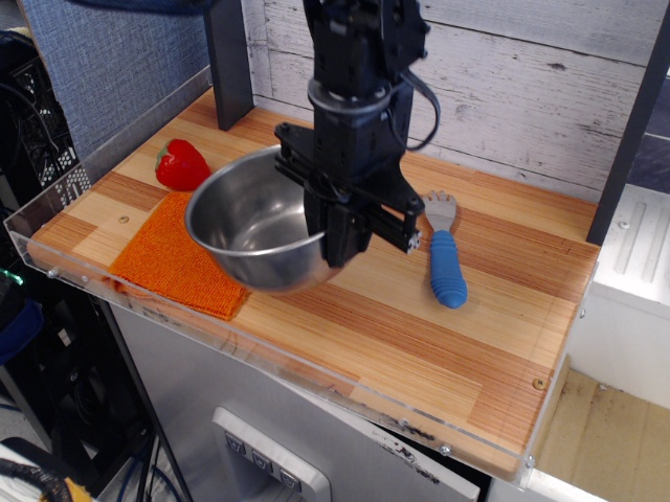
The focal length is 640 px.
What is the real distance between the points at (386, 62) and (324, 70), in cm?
3.1
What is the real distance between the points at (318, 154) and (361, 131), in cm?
3.4
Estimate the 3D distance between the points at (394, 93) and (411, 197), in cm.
5.1
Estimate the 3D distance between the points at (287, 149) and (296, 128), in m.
0.02
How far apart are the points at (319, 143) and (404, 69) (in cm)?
5.8
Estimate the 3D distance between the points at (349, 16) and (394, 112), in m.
0.06
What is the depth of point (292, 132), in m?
0.35
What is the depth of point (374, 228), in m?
0.34
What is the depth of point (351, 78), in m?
0.28
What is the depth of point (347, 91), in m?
0.29
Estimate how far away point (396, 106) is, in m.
0.31
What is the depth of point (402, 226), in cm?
32.4
